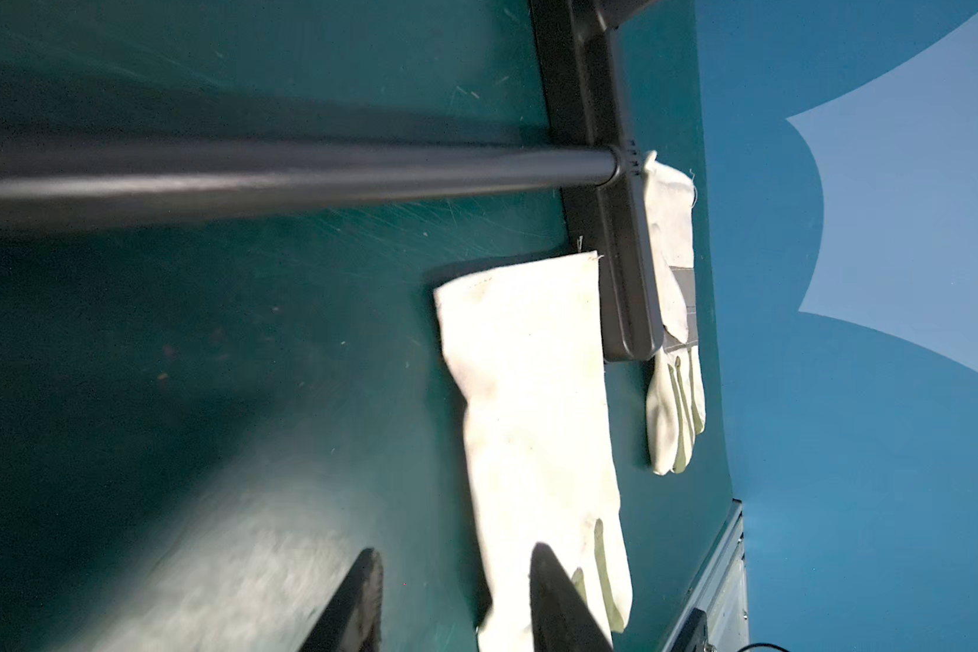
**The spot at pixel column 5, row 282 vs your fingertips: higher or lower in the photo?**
higher

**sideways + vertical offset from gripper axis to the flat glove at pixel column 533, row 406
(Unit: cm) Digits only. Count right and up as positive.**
[4.0, -3.7]

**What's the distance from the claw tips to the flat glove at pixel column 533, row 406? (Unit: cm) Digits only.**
11.7

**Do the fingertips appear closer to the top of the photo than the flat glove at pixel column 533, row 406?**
no

